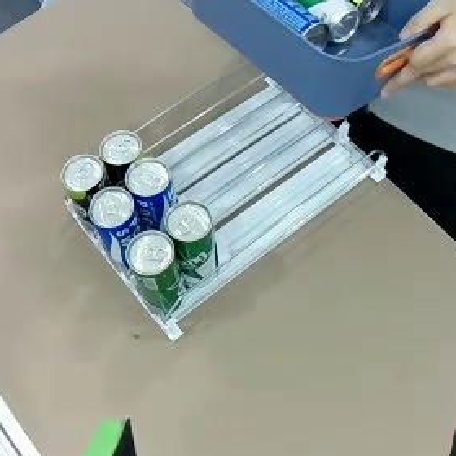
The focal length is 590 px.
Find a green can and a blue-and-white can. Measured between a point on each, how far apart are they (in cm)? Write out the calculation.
Green can: at (150, 251), depth ≈ 60.7 cm
Blue-and-white can: at (147, 178), depth ≈ 64.0 cm
Difference across the image ≈ 8.5 cm
Depth difference = 64.0 - 60.7 = 3.3 cm
Distance = √(difference across the image² + depth difference²) = √(8.5² + 3.3²) = 9.1 cm
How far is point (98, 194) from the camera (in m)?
0.629
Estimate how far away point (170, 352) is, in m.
0.709
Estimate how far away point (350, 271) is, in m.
0.761
